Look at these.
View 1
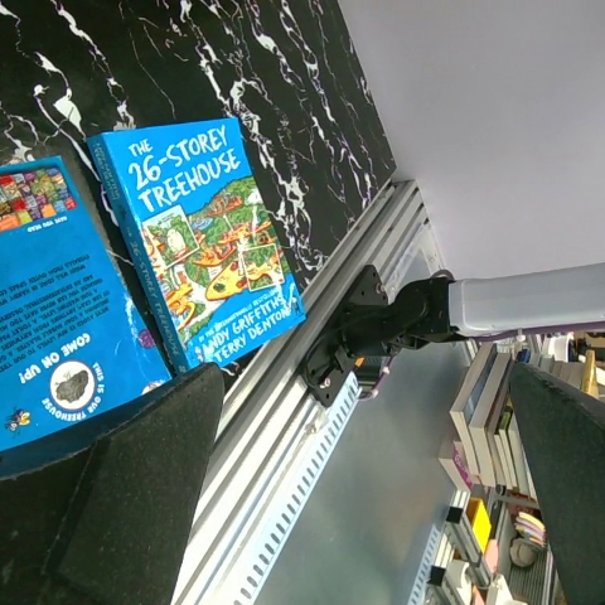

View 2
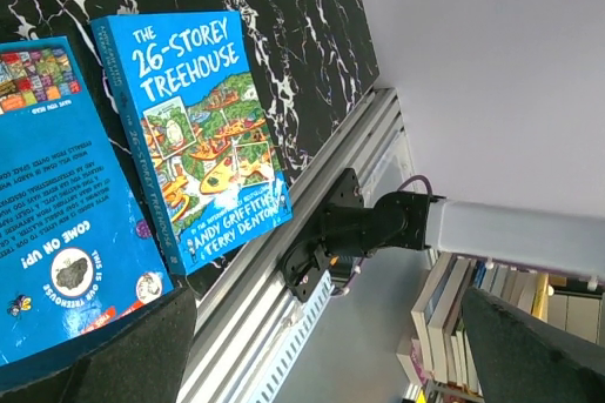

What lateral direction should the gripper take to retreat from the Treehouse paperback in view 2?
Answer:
Right
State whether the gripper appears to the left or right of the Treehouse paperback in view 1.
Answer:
Right
